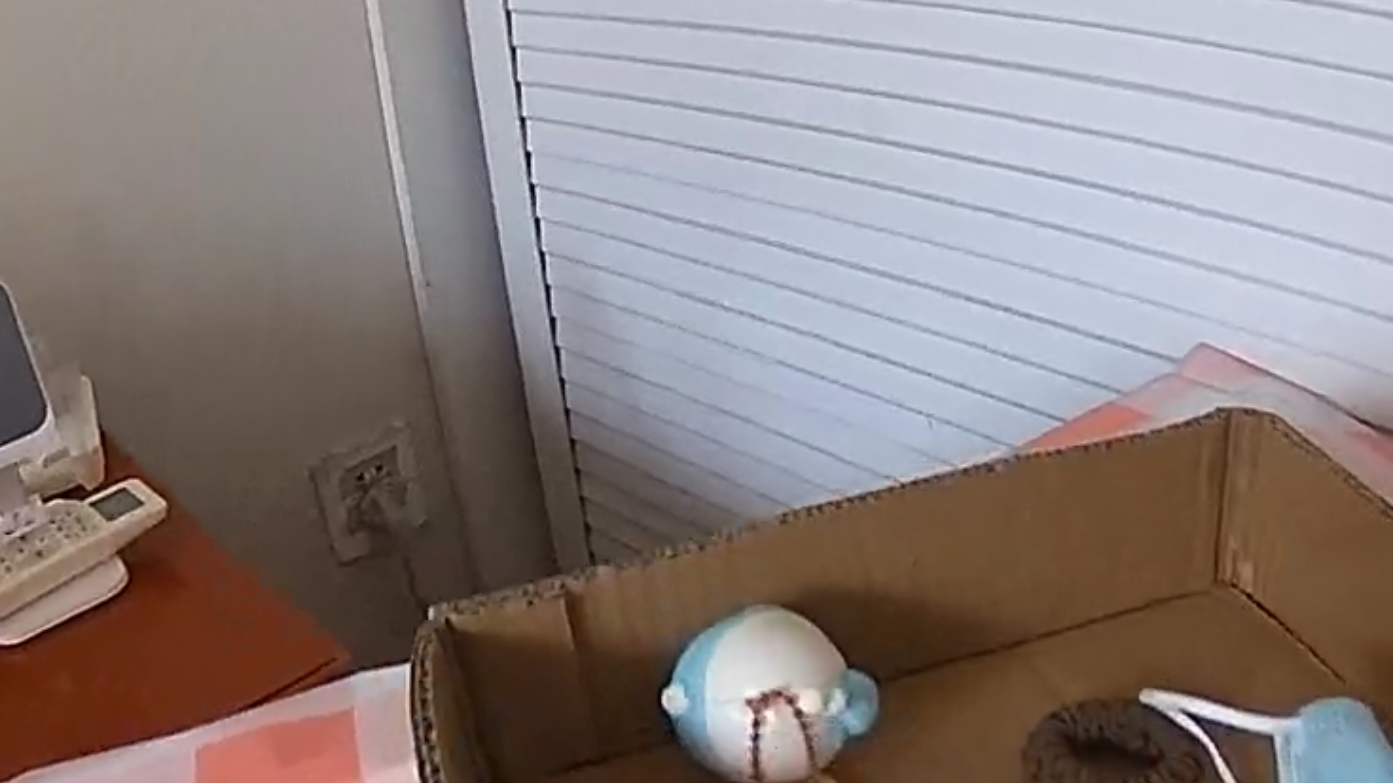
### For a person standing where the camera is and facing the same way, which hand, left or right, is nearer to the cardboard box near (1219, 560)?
right

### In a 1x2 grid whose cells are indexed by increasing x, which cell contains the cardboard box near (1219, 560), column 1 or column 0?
column 1

